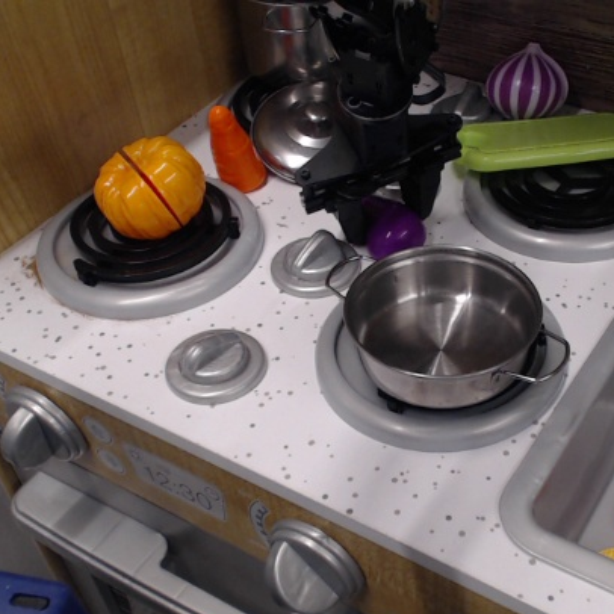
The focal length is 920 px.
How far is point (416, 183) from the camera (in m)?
0.556
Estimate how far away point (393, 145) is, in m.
0.513
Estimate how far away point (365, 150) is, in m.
0.506
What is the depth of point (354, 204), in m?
0.533
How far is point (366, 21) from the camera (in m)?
0.406
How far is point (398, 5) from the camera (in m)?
0.416
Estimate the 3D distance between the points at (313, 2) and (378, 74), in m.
0.105
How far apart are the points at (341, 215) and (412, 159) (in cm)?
5.5
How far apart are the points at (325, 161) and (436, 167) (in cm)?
6.6
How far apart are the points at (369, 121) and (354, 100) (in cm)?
1.4
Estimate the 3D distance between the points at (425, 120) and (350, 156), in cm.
5.1
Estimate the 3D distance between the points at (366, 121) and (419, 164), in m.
0.069
